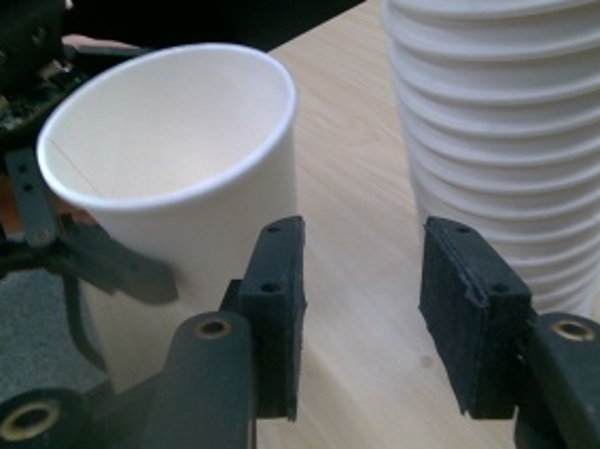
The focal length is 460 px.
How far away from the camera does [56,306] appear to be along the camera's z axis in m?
1.406

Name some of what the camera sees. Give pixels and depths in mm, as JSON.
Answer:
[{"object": "cup", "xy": [181, 153], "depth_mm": 201}]

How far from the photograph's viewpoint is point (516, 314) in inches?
2.86

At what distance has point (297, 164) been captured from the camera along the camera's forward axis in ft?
1.256

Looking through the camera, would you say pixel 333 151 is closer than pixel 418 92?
No

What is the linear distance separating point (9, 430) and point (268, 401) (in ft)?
0.122

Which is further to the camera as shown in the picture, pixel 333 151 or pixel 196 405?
pixel 333 151

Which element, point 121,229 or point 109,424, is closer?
point 109,424

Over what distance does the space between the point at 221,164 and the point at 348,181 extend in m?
0.163

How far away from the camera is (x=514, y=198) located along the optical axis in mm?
153

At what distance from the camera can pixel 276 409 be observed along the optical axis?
0.257 feet

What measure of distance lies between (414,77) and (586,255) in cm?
10.0

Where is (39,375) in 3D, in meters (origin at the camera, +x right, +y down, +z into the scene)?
(-0.684, 0.399, 1.241)

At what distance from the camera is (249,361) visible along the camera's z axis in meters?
0.062

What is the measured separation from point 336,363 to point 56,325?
4.361 feet

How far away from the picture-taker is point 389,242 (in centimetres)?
29.9

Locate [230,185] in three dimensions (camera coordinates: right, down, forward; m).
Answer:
(-0.022, -0.012, 0.146)

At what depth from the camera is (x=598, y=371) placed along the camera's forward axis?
5.8 cm
